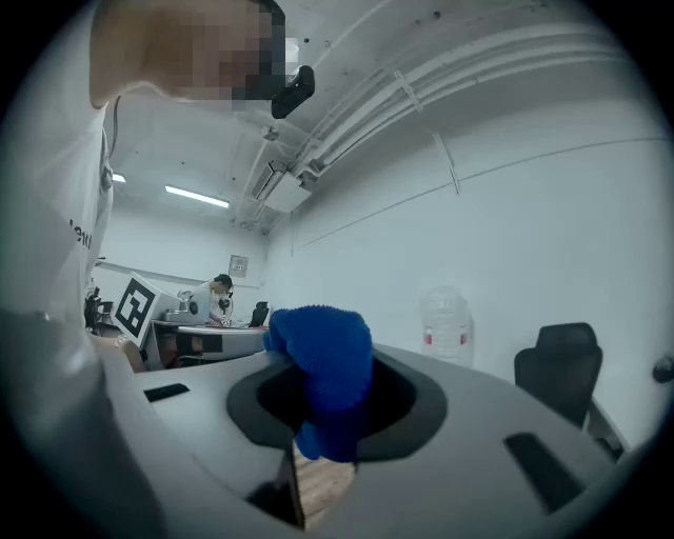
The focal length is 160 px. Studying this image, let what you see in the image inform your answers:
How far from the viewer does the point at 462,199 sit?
87.7cm

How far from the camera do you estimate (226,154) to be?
77.20 inches

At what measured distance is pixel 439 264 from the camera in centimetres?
96.6

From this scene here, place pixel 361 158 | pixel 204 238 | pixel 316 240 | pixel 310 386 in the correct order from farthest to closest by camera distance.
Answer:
pixel 204 238
pixel 316 240
pixel 361 158
pixel 310 386

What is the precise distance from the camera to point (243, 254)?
146.29 inches

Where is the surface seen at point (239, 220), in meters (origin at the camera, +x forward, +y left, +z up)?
(3.408, 2.293, 1.090)

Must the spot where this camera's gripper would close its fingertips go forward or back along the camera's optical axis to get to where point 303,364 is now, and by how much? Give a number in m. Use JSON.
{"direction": "back", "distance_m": 0.036}

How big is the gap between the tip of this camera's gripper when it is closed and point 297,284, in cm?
243.1

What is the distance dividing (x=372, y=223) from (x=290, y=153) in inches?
64.61

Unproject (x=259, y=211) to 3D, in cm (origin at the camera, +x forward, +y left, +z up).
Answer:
(310.4, 160.9, 116.9)

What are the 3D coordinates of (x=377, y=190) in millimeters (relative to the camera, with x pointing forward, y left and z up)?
(1503, -430, 774)

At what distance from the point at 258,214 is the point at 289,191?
1427 millimetres

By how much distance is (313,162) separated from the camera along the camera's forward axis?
5.700ft

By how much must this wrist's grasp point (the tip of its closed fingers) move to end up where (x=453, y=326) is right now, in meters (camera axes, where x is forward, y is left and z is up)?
(0.545, -0.590, -0.248)

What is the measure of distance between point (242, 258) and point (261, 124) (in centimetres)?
302.4

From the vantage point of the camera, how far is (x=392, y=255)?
1272mm

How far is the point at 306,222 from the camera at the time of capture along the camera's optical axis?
100.64 inches

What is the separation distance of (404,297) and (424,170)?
42.16 inches

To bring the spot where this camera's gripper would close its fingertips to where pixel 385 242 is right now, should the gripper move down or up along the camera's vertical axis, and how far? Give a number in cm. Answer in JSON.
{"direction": "up", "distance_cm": 25.6}

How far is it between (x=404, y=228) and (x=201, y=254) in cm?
412.0

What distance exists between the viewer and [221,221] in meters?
3.35

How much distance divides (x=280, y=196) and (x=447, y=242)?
7.531 feet

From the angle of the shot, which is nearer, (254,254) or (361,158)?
(361,158)

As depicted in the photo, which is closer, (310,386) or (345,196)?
(310,386)

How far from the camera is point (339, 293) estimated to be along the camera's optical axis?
1690 mm

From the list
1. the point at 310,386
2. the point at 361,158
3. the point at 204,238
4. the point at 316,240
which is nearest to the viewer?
the point at 310,386

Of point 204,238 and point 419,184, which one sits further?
point 204,238
